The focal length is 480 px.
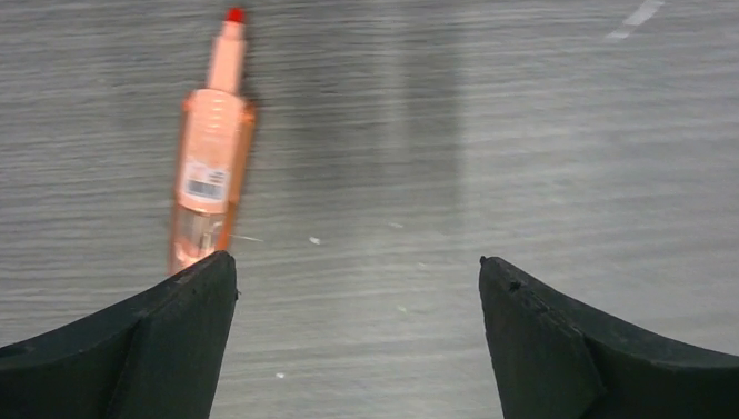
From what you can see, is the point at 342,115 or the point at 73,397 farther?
the point at 342,115

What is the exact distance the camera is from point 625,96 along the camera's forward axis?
0.653 feet

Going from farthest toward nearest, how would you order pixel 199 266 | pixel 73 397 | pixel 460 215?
pixel 460 215 → pixel 199 266 → pixel 73 397

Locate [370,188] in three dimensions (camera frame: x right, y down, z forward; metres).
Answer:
(0.000, -0.009, 0.207)

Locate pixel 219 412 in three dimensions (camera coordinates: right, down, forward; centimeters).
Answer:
(-7.6, 10.2, 24.1)

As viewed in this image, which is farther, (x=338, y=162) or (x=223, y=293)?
(x=338, y=162)

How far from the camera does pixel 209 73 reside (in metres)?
0.19

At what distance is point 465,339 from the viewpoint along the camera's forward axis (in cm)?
23.3

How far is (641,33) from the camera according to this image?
191 millimetres

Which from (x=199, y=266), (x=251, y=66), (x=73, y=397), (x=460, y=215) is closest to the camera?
(x=73, y=397)

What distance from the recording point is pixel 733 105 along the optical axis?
20.2cm

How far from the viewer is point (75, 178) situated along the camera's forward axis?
7.84 inches

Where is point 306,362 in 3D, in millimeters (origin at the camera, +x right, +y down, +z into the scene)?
(-31, 74, 234)

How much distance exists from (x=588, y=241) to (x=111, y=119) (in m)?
0.21

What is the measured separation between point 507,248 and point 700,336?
0.373 feet

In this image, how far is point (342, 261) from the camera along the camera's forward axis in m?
0.22

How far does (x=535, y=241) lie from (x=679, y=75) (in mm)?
90

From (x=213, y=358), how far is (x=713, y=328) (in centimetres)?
24.0

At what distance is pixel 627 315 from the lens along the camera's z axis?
23.3 centimetres

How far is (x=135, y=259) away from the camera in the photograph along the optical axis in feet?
0.70

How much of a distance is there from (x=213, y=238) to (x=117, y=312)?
110mm

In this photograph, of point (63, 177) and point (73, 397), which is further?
point (63, 177)

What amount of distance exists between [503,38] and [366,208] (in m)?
0.09
